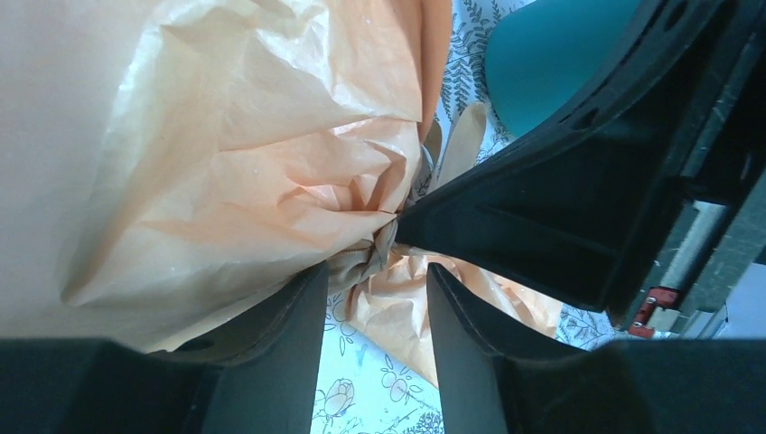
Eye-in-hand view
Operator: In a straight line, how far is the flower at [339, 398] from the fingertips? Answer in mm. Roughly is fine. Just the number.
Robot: 88
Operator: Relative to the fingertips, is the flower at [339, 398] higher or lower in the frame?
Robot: lower
